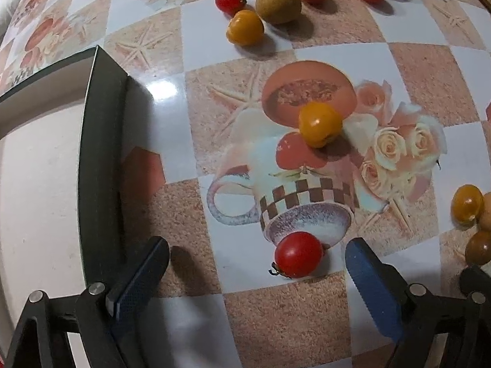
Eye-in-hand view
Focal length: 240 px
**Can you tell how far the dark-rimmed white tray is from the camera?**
10.7 cm

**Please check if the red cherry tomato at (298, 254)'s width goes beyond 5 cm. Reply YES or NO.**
NO

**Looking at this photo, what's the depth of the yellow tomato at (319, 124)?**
10.5 cm

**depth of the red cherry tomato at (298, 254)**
10.0 cm

